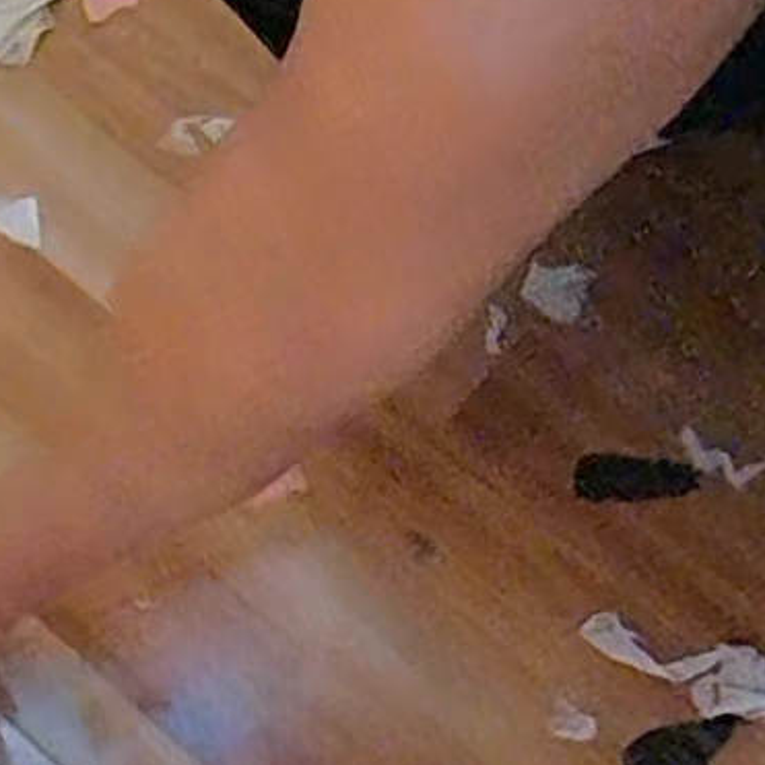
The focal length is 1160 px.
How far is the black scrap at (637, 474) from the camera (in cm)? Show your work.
Edge pixels: (572, 477), (702, 477)
Actual span ≈ 7.0 cm
Span in the image = 702 − 572 = 130 px
Depth = focal length × actual span ÷ span in the image = 1160 × 7.0 ÷ 130 = 62.5 cm
